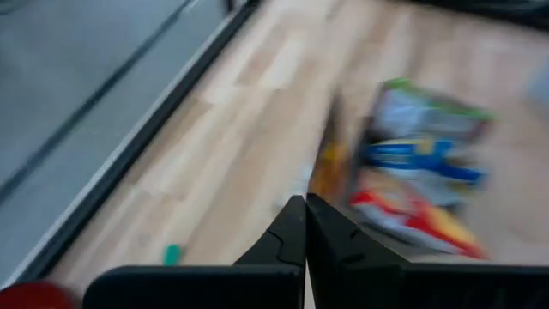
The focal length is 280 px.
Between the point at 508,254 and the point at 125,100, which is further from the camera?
the point at 125,100

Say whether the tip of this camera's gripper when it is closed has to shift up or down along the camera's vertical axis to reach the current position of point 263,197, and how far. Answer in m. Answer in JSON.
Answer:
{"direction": "down", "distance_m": 0.035}

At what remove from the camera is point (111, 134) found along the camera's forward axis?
1.405 meters

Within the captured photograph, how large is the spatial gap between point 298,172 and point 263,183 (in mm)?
50

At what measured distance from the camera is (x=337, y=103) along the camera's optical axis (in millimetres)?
443

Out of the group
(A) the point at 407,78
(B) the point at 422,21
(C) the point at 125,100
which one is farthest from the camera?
(C) the point at 125,100

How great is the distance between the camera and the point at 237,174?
38.9cm

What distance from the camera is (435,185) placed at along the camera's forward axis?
280 millimetres

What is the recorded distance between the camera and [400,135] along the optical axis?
316mm

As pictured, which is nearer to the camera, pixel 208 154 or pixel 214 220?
pixel 214 220

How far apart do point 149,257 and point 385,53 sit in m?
0.494

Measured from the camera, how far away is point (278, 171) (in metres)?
0.391

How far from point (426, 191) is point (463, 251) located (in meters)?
0.066

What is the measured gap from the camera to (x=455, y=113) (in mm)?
287

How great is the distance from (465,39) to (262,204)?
484 millimetres

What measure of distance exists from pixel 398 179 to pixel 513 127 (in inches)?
10.63

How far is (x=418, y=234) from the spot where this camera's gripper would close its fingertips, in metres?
0.187

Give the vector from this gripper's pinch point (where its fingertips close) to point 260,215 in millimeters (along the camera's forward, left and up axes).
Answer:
(251, 32, -56)

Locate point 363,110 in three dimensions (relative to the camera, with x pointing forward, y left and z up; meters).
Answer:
(0.438, -0.136, 0.074)

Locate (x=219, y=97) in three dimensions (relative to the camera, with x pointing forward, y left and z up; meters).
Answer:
(0.459, 0.095, 0.099)

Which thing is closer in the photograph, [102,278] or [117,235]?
[102,278]

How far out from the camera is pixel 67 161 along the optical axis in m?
1.305

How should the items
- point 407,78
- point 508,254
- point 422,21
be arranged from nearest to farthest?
point 508,254
point 407,78
point 422,21

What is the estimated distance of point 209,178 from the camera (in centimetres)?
38.7

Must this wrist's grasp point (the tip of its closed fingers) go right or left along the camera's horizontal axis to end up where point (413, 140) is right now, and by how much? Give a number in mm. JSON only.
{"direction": "right", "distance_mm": 131}

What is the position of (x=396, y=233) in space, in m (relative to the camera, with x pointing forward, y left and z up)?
(0.259, -0.112, -0.071)

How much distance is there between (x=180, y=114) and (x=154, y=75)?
1.288m
